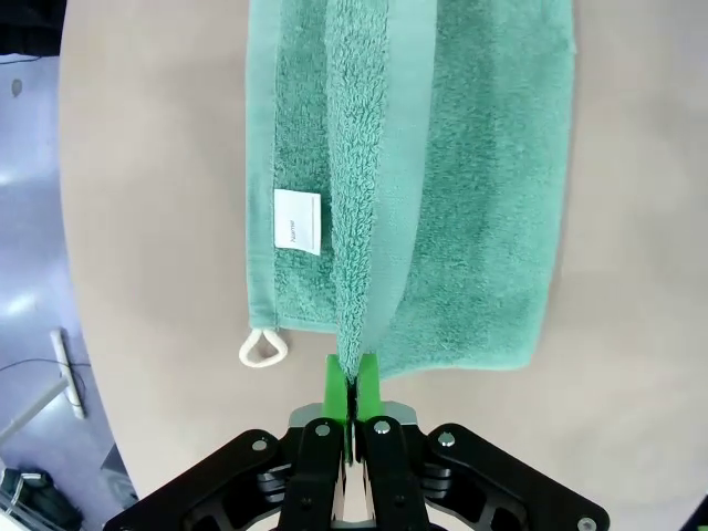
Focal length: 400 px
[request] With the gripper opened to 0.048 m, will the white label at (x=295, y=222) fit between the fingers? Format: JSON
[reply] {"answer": true}
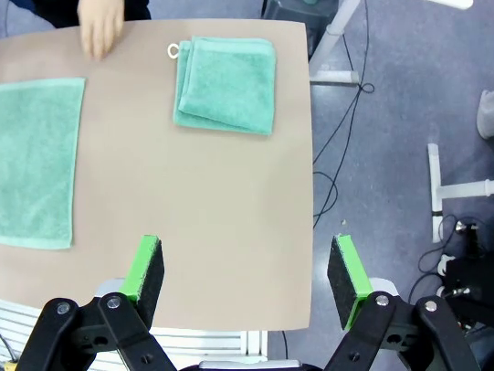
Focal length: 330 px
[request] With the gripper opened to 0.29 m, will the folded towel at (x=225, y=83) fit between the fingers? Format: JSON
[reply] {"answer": true}
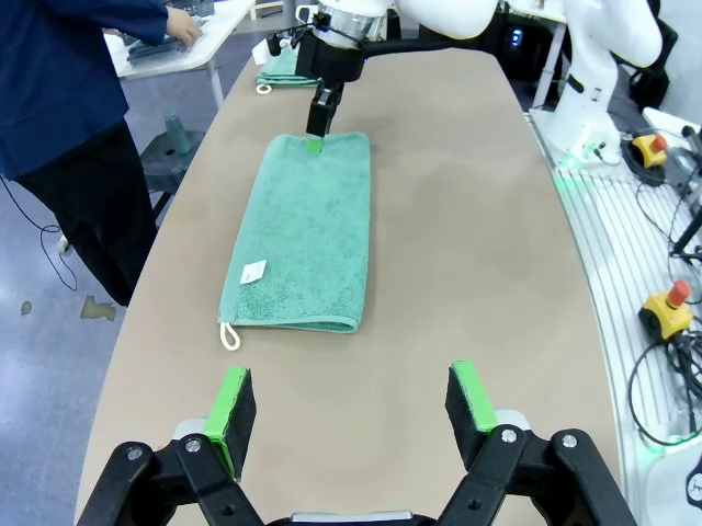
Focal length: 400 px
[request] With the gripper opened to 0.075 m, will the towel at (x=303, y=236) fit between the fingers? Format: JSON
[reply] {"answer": false}
